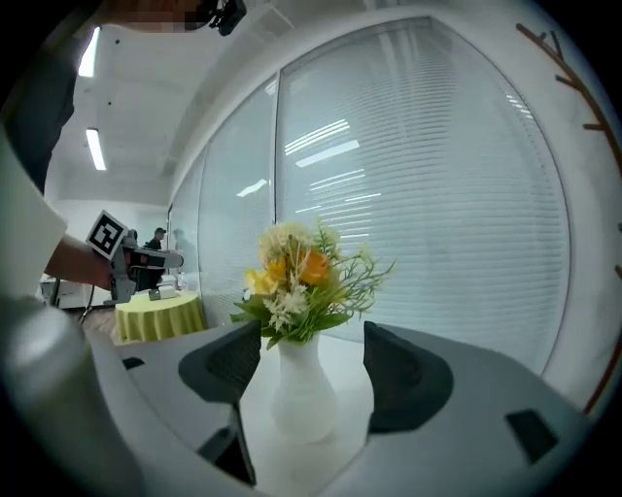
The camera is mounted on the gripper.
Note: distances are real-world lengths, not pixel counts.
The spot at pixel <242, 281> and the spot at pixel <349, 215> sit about 24.2 in from each other.
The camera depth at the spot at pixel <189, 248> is 46.7 in.
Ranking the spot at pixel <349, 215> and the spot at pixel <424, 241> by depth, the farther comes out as the spot at pixel <349, 215>.
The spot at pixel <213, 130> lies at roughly 39.0 in from the camera.
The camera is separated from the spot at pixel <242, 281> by 28.0 in.
